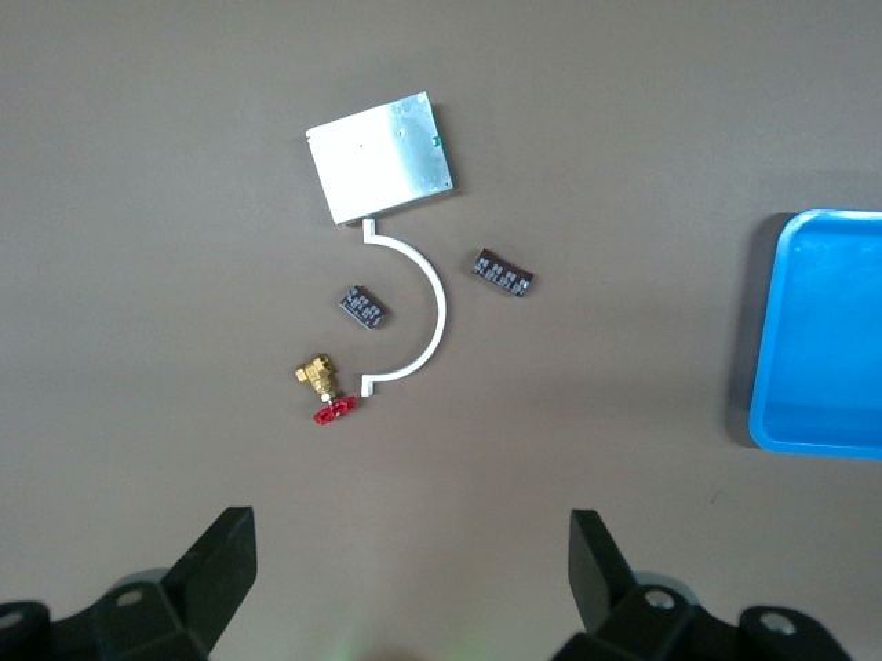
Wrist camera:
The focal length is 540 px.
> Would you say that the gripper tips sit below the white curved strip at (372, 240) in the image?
Yes.
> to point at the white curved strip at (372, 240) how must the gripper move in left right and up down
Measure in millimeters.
Relative to where the gripper currently aims, the white curved strip at (372, 240) lies 68 mm to the left and 129 mm up.
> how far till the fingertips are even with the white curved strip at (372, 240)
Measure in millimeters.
For the fingertips to be even with the white curved strip at (372, 240), the arm must advance 422 mm.
